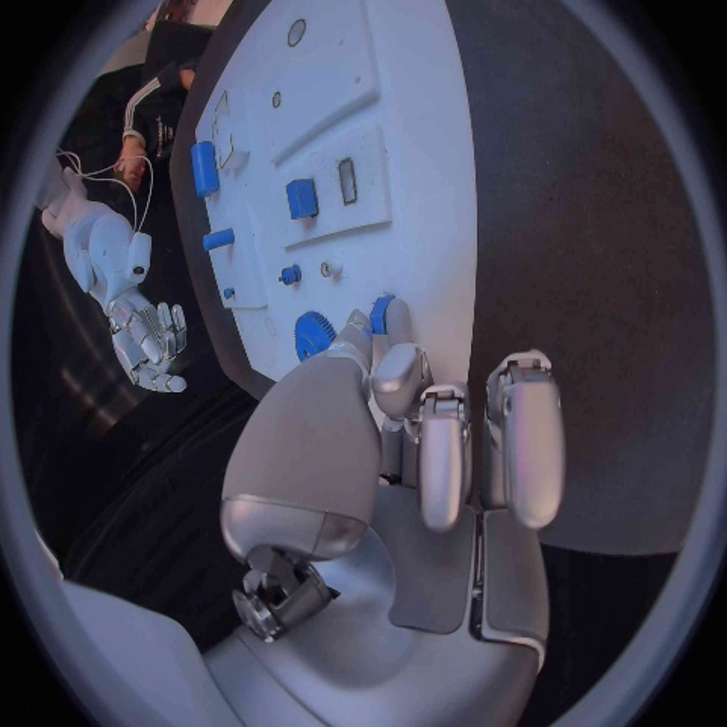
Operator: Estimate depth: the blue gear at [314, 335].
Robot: about 19.3 cm
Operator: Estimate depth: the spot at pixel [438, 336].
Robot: about 14.1 cm
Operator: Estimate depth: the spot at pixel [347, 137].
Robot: about 10.3 cm
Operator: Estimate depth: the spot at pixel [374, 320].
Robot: about 13.8 cm
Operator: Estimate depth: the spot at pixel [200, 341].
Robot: about 92.0 cm
